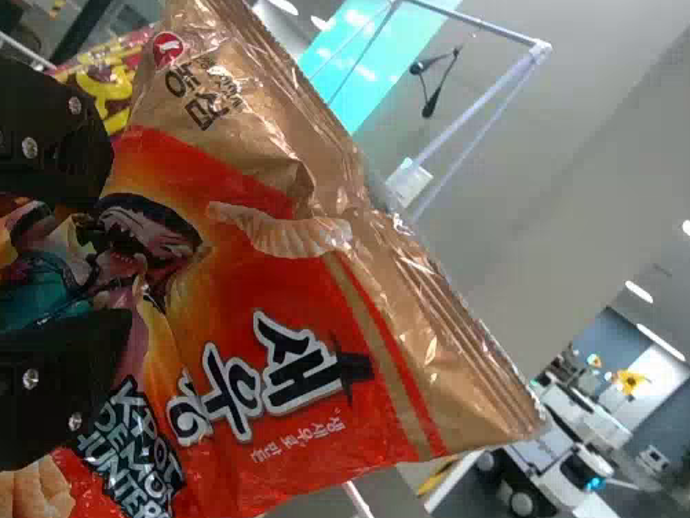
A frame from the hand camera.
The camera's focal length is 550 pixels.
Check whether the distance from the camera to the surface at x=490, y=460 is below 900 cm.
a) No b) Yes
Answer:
b
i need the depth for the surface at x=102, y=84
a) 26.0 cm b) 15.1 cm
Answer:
a
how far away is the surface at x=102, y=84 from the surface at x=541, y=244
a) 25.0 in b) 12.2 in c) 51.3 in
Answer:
c
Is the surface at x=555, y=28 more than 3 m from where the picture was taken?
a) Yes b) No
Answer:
b
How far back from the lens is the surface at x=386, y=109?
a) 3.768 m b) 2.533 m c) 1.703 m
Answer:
c
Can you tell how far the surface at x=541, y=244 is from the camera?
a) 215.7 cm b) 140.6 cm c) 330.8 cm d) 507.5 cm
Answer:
b
